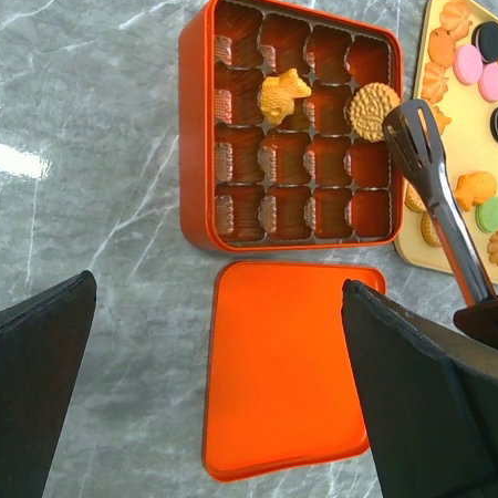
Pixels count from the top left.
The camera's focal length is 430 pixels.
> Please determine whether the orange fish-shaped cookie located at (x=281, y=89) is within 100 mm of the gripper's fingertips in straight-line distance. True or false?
false
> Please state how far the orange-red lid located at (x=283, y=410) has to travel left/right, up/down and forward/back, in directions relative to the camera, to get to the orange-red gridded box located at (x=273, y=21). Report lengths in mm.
left: 15 mm; up: 323 mm; back: 60 mm
